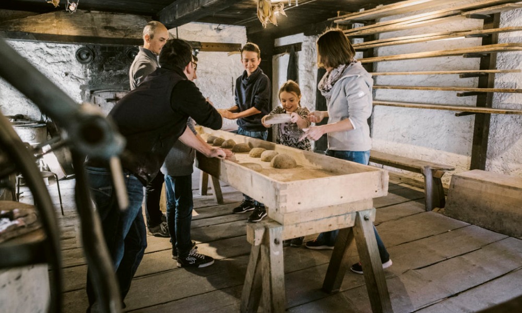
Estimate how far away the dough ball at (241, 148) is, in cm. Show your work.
Endpoints: (231, 149), (250, 149)
True size ≈ 17.4 cm
Apparent size = 250 − 231 = 19 px
Focal length ≈ 360 px
Distance from the camera = focal length × true size ÷ apparent size = 360 × 17.4 ÷ 19 = 329.7 cm
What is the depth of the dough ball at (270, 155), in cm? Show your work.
Endpoints: (261, 153), (278, 153)
True size ≈ 13.3 cm
Apparent size = 278 − 261 = 17 px
Distance from the camera = focal length × true size ÷ apparent size = 360 × 13.3 ÷ 17 = 281.6 cm
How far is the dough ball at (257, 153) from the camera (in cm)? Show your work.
Endpoints: (248, 155), (266, 149)
True size ≈ 15.6 cm
Apparent size = √((266 − 248)² + (155 − 149)²) = 19 px
Distance from the camera = focal length × true size ÷ apparent size = 360 × 15.6 ÷ 19 = 295.6 cm
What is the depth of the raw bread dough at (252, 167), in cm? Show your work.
Endpoints: (239, 163), (261, 170)
True size ≈ 16.5 cm
Apparent size = √((261 − 239)² + (170 − 163)²) = 23 px
Distance from the camera = focal length × true size ÷ apparent size = 360 × 16.5 ÷ 23 = 258.3 cm
